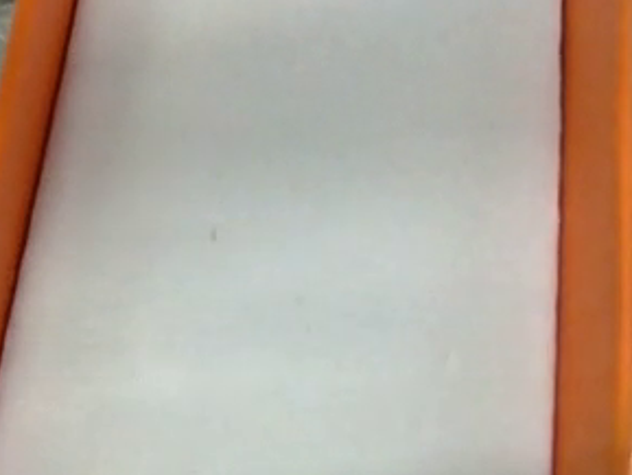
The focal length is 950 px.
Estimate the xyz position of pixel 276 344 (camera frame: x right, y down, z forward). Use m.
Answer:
(-0.003, 0.008, 0.071)

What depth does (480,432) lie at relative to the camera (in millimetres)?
70

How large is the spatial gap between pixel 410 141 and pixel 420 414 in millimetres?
22

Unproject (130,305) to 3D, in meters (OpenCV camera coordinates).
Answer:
(-0.014, 0.005, 0.072)

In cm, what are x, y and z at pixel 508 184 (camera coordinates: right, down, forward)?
(1.5, -0.4, 7.7)

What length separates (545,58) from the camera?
0.265 feet

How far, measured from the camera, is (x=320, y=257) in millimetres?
73

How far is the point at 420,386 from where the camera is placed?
7.1cm

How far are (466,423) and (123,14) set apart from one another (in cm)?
4.3

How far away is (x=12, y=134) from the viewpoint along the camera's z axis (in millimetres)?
76

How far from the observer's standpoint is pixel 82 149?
7.6cm

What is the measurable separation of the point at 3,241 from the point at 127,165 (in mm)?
12

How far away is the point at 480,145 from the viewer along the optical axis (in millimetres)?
78

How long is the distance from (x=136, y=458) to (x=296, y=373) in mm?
13

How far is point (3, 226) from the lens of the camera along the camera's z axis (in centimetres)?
7.4

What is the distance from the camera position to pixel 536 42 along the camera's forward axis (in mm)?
81

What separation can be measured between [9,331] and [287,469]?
0.079ft
